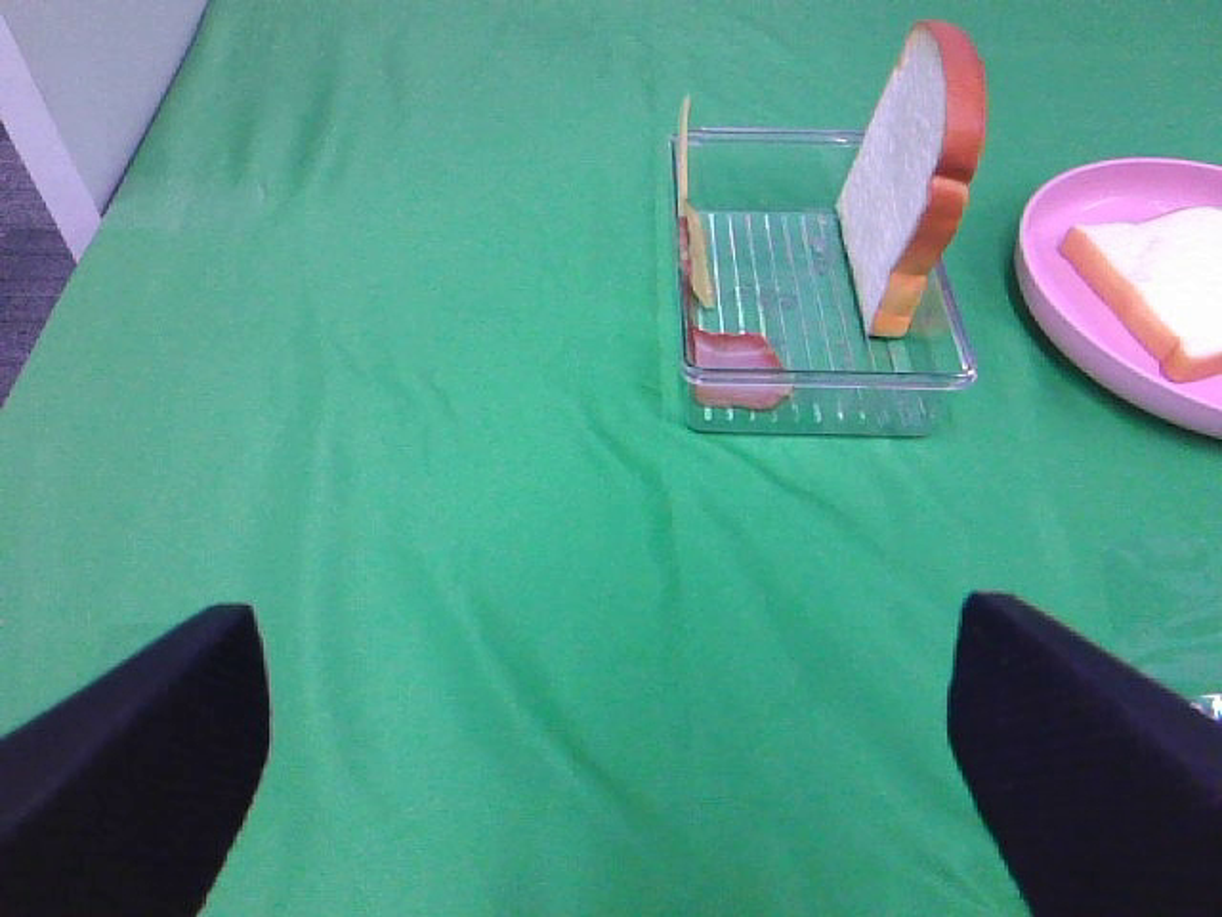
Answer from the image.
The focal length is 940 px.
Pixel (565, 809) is 0.000 m above the tabletop.
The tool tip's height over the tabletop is 0.246 m.
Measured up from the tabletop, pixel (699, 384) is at 0.027 m.
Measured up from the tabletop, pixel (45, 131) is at 0.045 m.
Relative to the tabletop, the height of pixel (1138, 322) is 0.017 m.
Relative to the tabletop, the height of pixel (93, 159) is 0.018 m.
